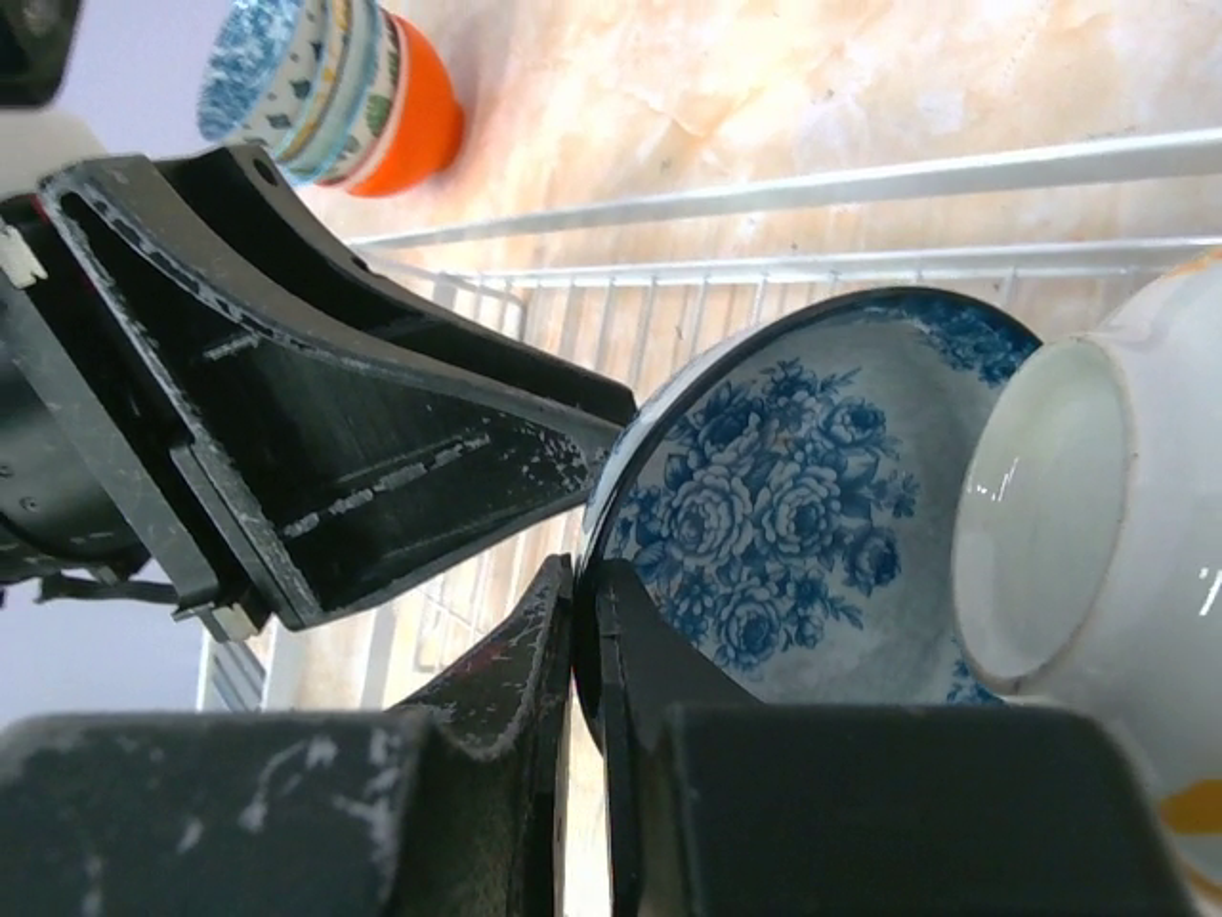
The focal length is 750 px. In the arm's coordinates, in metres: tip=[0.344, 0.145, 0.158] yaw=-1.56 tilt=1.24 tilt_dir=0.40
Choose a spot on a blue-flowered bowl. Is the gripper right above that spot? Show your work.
Blue-flowered bowl: pixel (778, 491)
Where the gripper would land: (924, 583)
Gap right in the image: about 0.022 m (measured in the arm's xy plane; from this camera angle, the point appears left of the landing spot)
Gap up in the image: about 0.016 m
Image right, in the arm's axes = (cos(yaw), sin(yaw)) = (cos(-1.56), sin(-1.56)) = (0.011, -1.000)
Image up, in the arm's axes = (-sin(yaw), cos(yaw)) = (1.000, 0.011)
Move = gap right * image right + gap up * image up = 0.022 * (0.011, -1.000) + 0.016 * (1.000, 0.011) = (0.016, -0.022) m
New position = tip + move = (0.344, 0.145) + (0.016, -0.022) = (0.360, 0.123) m
Length of the move = sqrt(0.016^2 + (-0.022)^2) = 0.027 m
Lined up (within 0.02 m)? 0.027 >= 0.02, so no
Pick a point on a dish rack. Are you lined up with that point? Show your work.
Dish rack: pixel (680, 304)
Where the gripper would land: (924, 583)
Gap right in the image: about -0.100 m
Gap up in the image: about 0.126 m
Image right, in the arm's axes = (cos(yaw), sin(yaw)) = (cos(-1.56), sin(-1.56)) = (0.011, -1.000)
Image up, in the arm's axes = (-sin(yaw), cos(yaw)) = (1.000, 0.011)
Move = gap right * image right + gap up * image up = -0.100 * (0.011, -1.000) + 0.126 * (1.000, 0.011) = (0.125, 0.101) m
New position = tip + move = (0.344, 0.145) + (0.125, 0.101) = (0.469, 0.246) m
Length of the move = sqrt(0.125^2 + 0.101^2) = 0.161 m
Lined up (within 0.02 m)? 0.161 >= 0.02, so no
